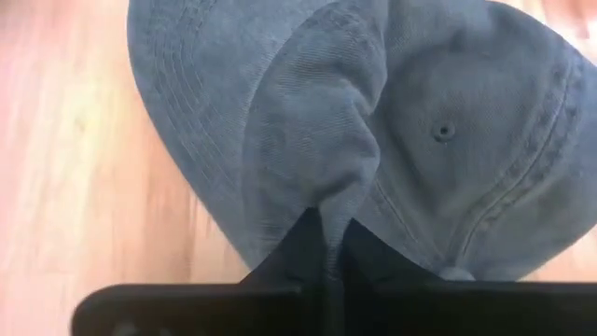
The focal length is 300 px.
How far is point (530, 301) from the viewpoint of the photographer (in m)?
0.036

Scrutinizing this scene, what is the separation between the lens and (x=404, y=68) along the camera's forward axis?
0.137 metres

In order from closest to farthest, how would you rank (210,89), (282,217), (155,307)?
(155,307) < (282,217) < (210,89)

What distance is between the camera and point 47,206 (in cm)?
13.1

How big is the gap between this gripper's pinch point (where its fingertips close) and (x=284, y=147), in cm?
3.1

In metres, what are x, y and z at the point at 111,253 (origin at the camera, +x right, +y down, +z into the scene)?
(-0.079, 0.036, 0.129)

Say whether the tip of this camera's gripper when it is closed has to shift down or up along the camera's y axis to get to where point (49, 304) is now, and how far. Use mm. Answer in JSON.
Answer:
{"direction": "down", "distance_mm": 37}

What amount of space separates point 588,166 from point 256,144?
137 millimetres

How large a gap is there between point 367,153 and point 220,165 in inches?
2.32

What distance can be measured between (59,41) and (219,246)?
13.2 centimetres

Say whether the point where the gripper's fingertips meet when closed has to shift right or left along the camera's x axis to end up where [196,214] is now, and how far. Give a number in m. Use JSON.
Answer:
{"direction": "left", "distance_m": 0.056}

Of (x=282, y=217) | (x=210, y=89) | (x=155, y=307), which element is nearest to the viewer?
(x=155, y=307)

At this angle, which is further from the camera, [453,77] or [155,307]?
[453,77]

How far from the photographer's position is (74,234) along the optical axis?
0.129m

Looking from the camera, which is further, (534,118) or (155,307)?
(534,118)

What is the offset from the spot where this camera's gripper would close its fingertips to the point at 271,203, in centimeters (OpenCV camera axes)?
(-2.0, -0.6, 0.4)

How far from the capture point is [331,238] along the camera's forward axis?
3.53 inches

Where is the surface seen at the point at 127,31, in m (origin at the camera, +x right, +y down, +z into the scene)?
(-0.081, -0.066, 0.143)

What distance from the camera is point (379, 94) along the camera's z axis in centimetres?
12.8

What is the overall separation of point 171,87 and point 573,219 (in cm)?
18.3

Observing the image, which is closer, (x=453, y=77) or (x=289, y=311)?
(x=289, y=311)

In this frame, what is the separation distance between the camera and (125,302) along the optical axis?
35 millimetres

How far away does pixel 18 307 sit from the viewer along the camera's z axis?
0.121 metres

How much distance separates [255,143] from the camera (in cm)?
11.8

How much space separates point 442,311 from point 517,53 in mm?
148

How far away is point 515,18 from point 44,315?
0.243 metres

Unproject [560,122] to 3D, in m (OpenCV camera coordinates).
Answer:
(0.112, -0.020, 0.128)
